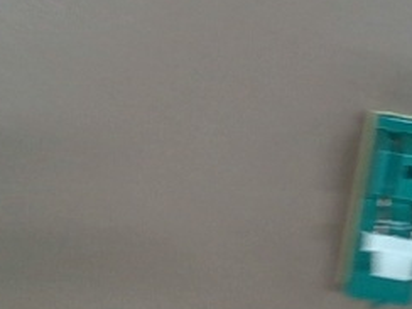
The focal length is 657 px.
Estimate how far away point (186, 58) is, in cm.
43.4
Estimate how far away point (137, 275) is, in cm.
46.0
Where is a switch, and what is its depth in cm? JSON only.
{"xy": [394, 208], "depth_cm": 39.7}
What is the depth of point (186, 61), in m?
0.434
